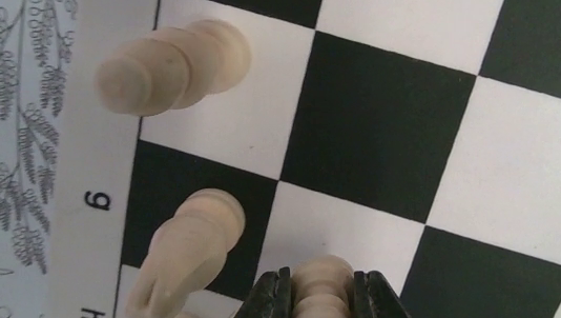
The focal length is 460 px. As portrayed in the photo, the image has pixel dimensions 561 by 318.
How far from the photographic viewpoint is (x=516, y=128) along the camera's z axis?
9.7cm

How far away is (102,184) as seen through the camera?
123mm

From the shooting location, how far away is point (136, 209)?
0.405 ft

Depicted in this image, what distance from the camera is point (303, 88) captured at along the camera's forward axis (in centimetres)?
10.5

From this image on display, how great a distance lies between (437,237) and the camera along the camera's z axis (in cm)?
10.9

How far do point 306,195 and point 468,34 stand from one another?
5.3cm

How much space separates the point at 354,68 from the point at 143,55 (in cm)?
4.9

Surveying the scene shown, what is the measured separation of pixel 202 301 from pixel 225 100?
0.057 m

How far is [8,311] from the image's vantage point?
0.147 m

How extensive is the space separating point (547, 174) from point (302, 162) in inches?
2.22

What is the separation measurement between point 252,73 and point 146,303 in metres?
0.053

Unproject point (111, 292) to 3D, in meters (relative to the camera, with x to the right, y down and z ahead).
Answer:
(-0.047, 0.037, 0.134)

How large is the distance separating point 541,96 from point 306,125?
53 mm

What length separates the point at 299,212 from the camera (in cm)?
11.4

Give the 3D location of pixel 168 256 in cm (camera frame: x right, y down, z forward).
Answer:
(-2.1, 1.8, 9.0)

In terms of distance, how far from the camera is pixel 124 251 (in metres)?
0.129

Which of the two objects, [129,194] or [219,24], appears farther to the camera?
[129,194]

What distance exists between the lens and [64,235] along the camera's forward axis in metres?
0.131

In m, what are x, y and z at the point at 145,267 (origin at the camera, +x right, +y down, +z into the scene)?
(-0.025, 0.020, 0.087)

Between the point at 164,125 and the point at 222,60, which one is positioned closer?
the point at 222,60
